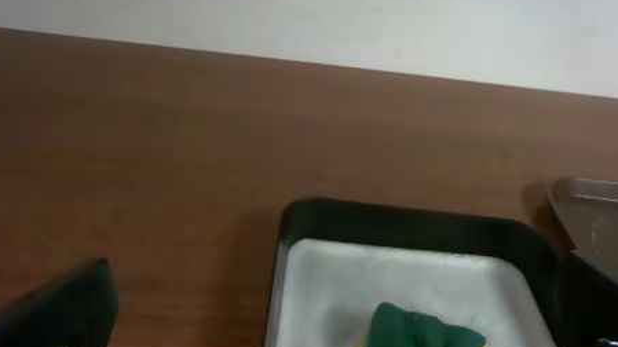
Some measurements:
[request] State the distance between the gripper fingertips and the green sponge.
[reply] 6.7 inches
